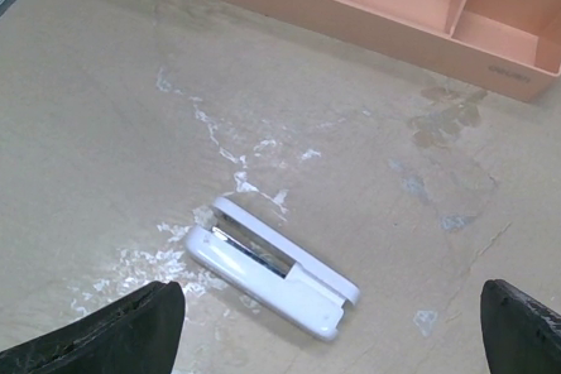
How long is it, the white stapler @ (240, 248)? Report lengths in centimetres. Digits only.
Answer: 9
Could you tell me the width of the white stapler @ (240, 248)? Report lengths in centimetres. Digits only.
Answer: 4
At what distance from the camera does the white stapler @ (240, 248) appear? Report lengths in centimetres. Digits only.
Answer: 31
